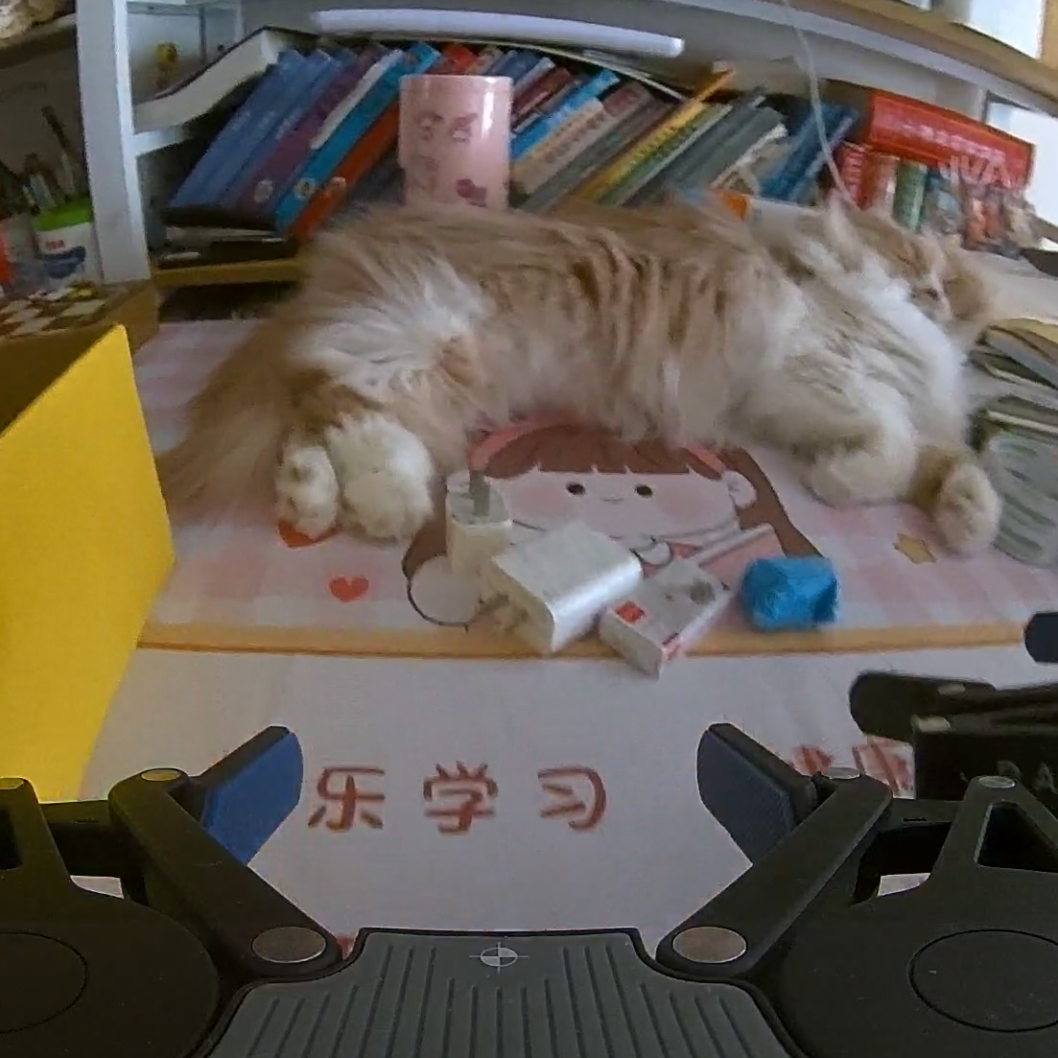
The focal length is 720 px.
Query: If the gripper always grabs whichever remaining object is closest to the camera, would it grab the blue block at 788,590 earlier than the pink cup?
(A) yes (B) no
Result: (A) yes
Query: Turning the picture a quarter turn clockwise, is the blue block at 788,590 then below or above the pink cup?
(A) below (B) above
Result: (A) below
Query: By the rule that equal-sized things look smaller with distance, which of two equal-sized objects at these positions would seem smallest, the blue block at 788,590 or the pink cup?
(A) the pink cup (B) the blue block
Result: (A) the pink cup
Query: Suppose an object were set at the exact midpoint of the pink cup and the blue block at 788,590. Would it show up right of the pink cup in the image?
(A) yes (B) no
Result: (A) yes
